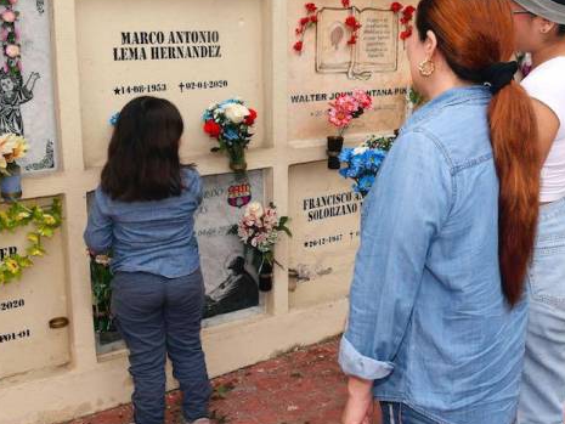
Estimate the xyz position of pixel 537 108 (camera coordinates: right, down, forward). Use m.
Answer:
(0.68, -0.27, 2.05)

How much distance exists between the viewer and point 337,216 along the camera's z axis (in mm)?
4282

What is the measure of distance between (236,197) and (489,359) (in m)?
2.16

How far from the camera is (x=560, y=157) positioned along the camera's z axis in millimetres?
2129

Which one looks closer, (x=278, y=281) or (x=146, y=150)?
(x=146, y=150)

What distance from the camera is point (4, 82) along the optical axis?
315cm

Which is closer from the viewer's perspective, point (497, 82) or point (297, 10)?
point (497, 82)

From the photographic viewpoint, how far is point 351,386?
1.84 meters

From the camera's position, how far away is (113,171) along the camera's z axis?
2912mm

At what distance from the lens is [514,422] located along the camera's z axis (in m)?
2.24

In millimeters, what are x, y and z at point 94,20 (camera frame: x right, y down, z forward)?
(-774, -793, 3305)

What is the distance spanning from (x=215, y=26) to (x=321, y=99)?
2.31 ft

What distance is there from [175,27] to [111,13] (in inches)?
11.6

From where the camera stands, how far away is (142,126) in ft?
9.37

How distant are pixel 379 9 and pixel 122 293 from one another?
2.07 metres

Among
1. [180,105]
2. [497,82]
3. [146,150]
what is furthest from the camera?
[180,105]

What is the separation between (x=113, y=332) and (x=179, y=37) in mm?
1351

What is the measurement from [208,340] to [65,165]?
3.55 ft

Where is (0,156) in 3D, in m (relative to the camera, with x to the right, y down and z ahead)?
(-1.02, -0.21, 2.98)

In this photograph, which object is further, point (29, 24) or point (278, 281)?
point (278, 281)

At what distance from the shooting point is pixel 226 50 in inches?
144

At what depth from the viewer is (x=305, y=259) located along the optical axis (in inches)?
165

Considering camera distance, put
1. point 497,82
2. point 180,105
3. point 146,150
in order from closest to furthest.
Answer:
point 497,82 → point 146,150 → point 180,105
